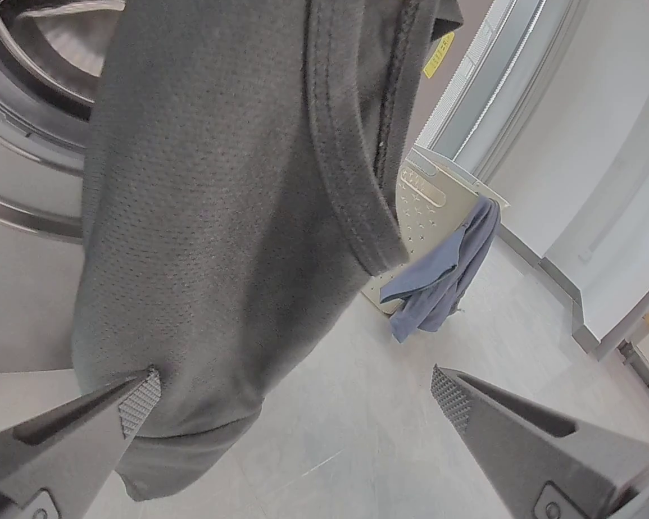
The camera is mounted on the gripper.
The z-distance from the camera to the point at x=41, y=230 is 15.5 cm.
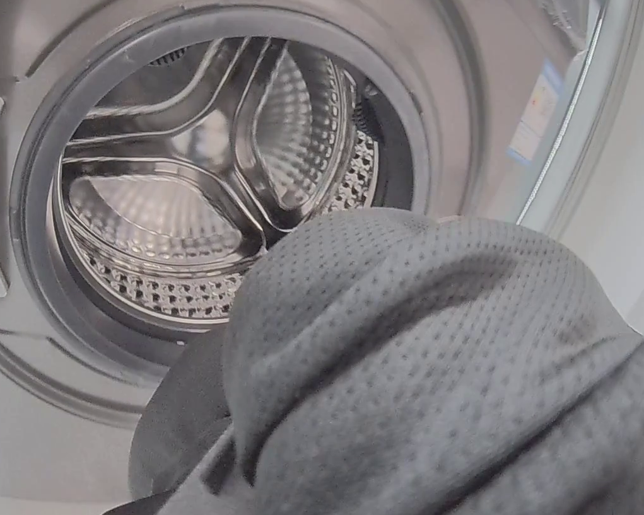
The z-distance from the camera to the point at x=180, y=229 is 50.7 cm.
